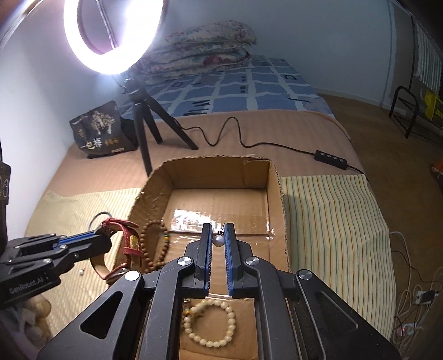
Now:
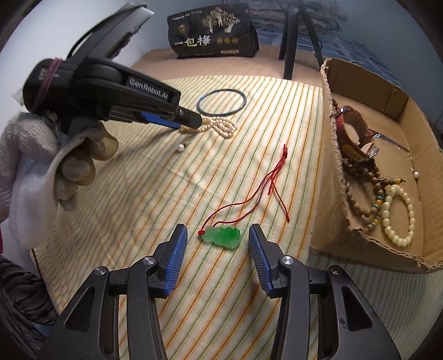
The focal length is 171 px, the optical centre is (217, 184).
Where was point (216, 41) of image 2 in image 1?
[105, 143]
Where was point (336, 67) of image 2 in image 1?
[173, 166]
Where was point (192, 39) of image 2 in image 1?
[90, 142]
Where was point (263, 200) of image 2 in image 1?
hidden
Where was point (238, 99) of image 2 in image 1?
hidden
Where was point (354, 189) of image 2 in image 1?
hidden
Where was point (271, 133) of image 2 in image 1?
hidden
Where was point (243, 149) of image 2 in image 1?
hidden
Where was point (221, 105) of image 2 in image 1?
hidden
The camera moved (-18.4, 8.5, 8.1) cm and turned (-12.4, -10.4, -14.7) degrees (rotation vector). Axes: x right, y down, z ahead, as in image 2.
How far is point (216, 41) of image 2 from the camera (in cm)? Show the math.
Match in image 1: (105, 143)
Lens distortion: too large to triangulate
Estimated depth: about 30.6 cm
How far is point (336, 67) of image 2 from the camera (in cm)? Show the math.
Match in image 1: (173, 166)
Lens distortion: too large to triangulate
Estimated depth: about 16.2 cm
